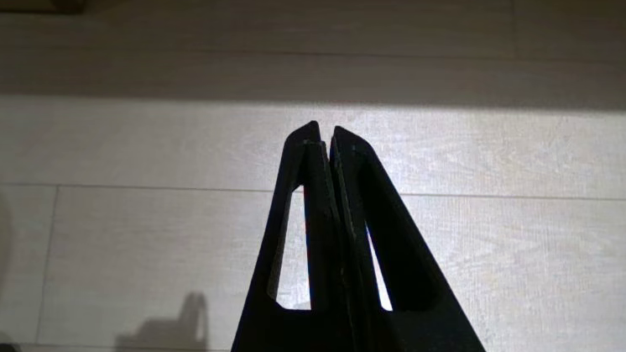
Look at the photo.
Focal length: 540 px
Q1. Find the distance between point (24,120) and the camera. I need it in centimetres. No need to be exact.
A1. 70 centimetres

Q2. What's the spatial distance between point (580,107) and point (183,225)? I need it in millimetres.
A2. 557 millimetres

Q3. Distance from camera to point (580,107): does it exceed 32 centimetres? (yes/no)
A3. yes

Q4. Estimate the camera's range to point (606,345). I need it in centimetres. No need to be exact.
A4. 68 centimetres

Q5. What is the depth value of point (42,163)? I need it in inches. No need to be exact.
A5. 27 inches

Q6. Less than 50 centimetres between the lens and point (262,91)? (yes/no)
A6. no

